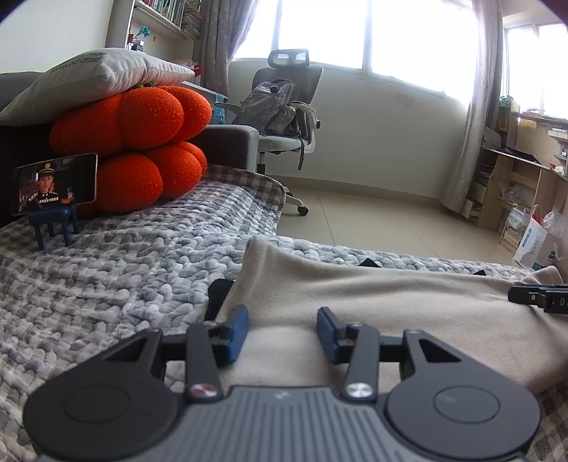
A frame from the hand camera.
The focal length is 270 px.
Input: Check whether pixel (351,142) lies at a greater depth than the pillow @ (99,75). Yes or no?
Output: yes
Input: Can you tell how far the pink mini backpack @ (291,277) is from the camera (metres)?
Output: not in view
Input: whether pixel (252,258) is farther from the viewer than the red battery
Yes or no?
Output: red battery not visible
Input: Tell me how far it is between pixel (107,325) and the beige fleece garment @ (391,295). [metres]
Output: 0.23 metres
Input: Guess how far the backpack is from the lens. [metres]
Output: 1.35 metres
Input: pixel (453,238) vs pixel (258,103), which is further away
Output: pixel (453,238)
